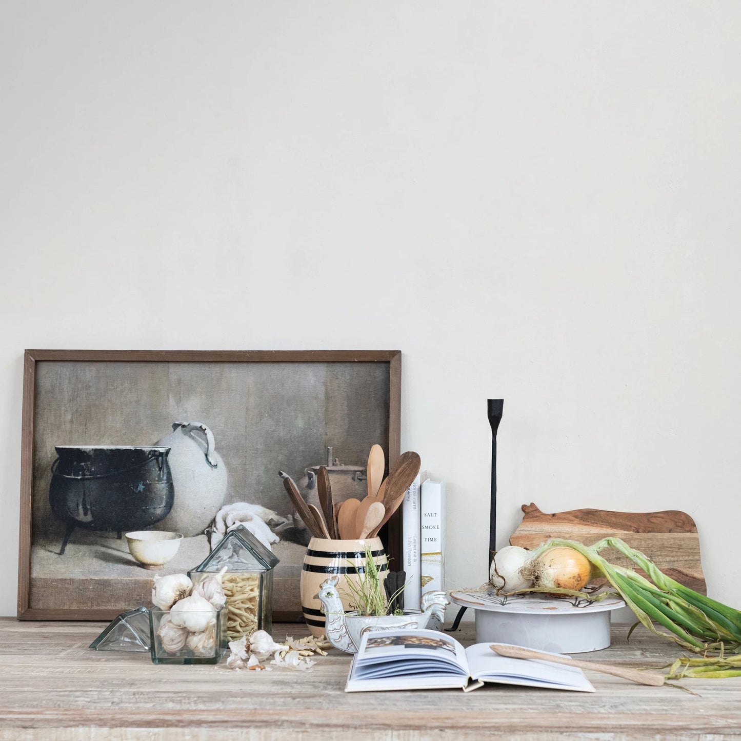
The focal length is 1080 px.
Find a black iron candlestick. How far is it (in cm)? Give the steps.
Location: (494, 423)
Opposite edges: (456, 629), (501, 399)
Apparent size = sqrt((501 - 456)^2 + (629 - 399)^2) = 234 px
Actual size ≈ 45.4 cm
Distance = focal length * actual size / apparent size = 1080 * 45.4 / 234 = 209.5 cm
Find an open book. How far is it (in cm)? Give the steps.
Location: (449, 665)
Opposite edges: (353, 659), (587, 679)
Apparent size = sqrt((587 - 353)^2 + (679 - 659)^2) = 235 px
Actual size ≈ 36.4 cm
Distance = focal length * actual size / apparent size = 1080 * 36.4 / 235 = 167.3 cm
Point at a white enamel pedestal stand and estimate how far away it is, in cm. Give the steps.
Location: (541, 621)
Opposite edges: (451, 599), (609, 628)
Apparent size = sqrt((609 - 451)^2 + (628 - 599)^2) = 161 px
Actual size ≈ 27.8 cm
Distance = focal length * actual size / apparent size = 1080 * 27.8 / 161 = 186.5 cm
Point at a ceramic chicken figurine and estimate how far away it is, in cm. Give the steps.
Location: (360, 624)
Opposite edges: (326, 618), (444, 615)
Apparent size = sqrt((444 - 326)^2 + (618 - 615)^2) = 118 px
Actual size ≈ 20.2 cm
Distance = focal length * actual size / apparent size = 1080 * 20.2 / 118 = 184.9 cm
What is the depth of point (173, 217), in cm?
227.3
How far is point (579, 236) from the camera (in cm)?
222.2
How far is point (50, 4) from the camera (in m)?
2.325
